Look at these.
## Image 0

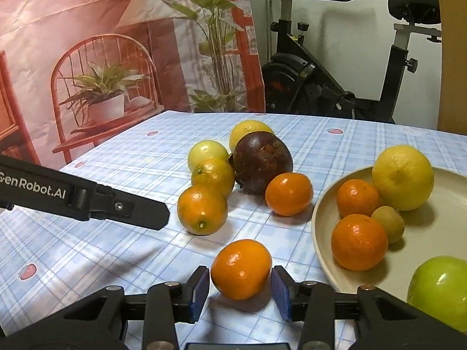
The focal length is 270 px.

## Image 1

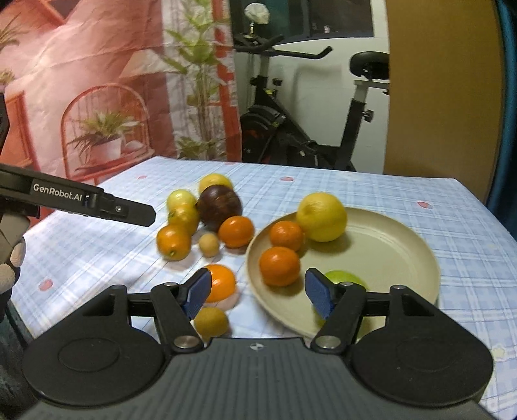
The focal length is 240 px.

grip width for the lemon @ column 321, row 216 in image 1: 51mm
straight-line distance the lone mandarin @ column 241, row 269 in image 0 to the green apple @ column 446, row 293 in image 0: 106mm
